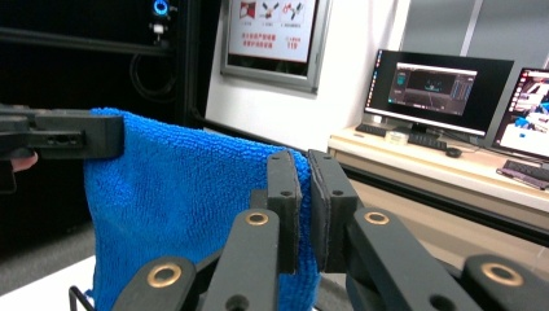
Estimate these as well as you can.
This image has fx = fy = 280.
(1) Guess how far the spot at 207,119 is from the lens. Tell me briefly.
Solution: The spot at 207,119 appears at a camera distance of 1.435 metres.
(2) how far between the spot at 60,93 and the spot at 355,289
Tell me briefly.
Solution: The Euclidean distance from the spot at 60,93 to the spot at 355,289 measures 1.410 metres.
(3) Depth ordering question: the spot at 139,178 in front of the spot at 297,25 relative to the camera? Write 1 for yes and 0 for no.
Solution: 1
